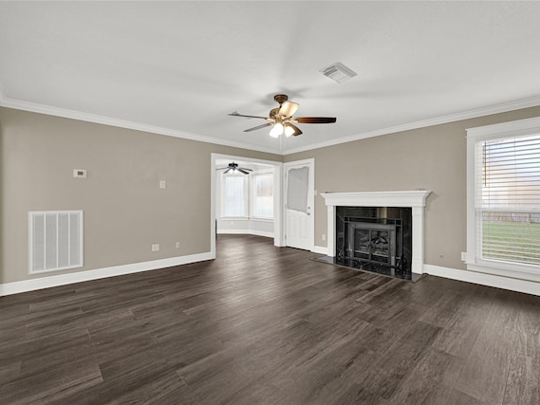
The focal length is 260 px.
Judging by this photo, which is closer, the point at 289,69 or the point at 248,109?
the point at 289,69

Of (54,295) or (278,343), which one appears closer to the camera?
(278,343)

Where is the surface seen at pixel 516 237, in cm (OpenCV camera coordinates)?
(331, 47, 353)

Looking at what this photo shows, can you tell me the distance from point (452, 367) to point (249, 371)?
149 cm

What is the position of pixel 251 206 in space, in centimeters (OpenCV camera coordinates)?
(-62, 13, 917)

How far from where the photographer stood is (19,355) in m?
2.08

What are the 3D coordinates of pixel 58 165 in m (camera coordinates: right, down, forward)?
(-3.00, -0.53, 3.75)

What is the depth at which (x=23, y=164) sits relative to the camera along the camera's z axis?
3.49 m

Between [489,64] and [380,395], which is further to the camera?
[489,64]

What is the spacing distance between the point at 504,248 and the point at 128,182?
5712mm

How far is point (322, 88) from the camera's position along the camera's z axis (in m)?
3.02

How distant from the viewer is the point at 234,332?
244cm

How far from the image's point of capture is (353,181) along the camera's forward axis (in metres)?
5.34

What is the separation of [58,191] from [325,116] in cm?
404

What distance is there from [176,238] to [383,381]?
4068 millimetres

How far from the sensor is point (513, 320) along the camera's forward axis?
272cm

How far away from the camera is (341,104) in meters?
3.55

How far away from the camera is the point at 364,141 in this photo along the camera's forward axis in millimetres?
5148

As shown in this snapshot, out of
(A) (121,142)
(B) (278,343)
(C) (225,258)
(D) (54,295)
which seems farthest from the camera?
(C) (225,258)

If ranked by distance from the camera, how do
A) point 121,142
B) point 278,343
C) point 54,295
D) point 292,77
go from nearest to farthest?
1. point 278,343
2. point 292,77
3. point 54,295
4. point 121,142

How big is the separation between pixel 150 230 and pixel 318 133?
3.56 meters

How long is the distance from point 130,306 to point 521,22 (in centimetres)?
439

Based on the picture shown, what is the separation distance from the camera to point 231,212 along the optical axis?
9.38 meters
